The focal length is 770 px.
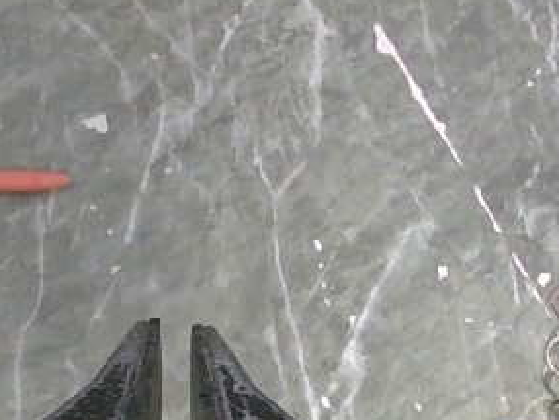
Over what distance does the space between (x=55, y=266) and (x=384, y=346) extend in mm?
175

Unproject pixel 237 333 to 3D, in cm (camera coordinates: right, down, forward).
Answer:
(-2.2, 6.3, 39.0)

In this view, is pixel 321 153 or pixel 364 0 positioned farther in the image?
pixel 364 0

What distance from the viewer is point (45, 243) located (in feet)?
1.252

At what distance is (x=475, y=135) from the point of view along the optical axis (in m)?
0.464

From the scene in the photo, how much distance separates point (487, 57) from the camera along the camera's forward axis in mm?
485

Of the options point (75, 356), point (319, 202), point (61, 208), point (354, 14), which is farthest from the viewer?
point (354, 14)

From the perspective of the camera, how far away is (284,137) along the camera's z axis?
43.4cm

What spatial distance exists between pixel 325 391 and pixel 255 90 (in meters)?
0.171

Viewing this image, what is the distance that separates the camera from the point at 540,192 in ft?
1.510

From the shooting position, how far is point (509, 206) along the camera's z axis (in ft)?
1.484

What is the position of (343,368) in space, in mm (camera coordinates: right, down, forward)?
(32, 81, 397)

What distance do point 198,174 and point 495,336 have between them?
7.13 inches

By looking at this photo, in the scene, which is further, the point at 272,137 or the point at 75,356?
the point at 272,137

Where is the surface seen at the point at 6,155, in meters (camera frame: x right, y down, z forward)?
(-0.144, -0.029, 0.393)

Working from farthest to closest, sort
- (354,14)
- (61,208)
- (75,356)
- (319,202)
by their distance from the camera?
(354,14) > (319,202) > (61,208) > (75,356)

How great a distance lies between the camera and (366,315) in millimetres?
410

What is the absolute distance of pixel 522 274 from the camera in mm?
440

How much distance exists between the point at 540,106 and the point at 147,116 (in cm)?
23.5

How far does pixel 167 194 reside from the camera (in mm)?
406

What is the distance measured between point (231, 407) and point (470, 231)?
35.6 cm

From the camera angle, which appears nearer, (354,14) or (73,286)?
(73,286)
